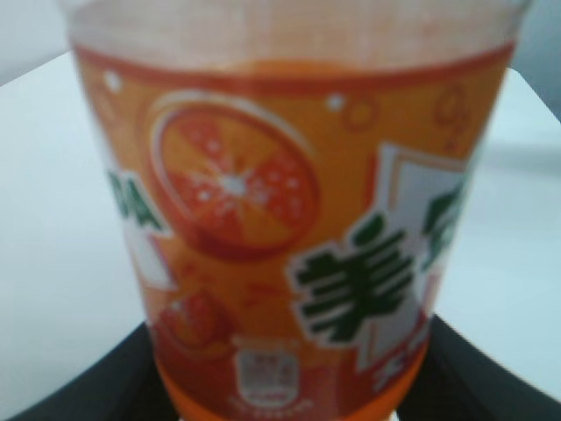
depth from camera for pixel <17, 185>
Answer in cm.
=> 28.8 centimeters
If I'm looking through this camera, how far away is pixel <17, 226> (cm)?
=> 25.8 centimeters
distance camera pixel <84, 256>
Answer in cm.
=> 24.2 centimeters
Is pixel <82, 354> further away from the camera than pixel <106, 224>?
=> nope
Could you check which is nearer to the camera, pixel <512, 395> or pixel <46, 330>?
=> pixel <512, 395>
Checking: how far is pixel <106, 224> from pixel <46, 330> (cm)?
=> 7.7 centimeters
